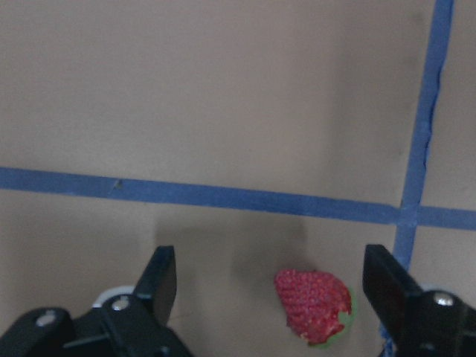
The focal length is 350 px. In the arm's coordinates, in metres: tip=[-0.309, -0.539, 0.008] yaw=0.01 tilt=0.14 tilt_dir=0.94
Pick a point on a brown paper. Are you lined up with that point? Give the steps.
Brown paper: pixel (224, 89)
Where the gripper would land: (267, 257)
Error right in the image ≈ -0.018 m
Error up in the image ≈ 0.078 m
Image right, in the arm's axes = (cos(yaw), sin(yaw)) = (cos(0.01), sin(0.01)) = (1.000, 0.010)
Image up, in the arm's axes = (-sin(yaw), cos(yaw)) = (-0.010, 1.000)
Move = error right · image right + error up · image up = -0.018 · (1.000, 0.010) + 0.078 · (-0.010, 1.000) = (-0.019, 0.078) m
Goal = tip + move = (-0.309, -0.539) + (-0.019, 0.078) = (-0.328, -0.461) m
Length of the move = √((-0.019)² + 0.078²) = 0.080 m
Lined up (within 0.02 m)? 0.080 ≥ 0.02, so no
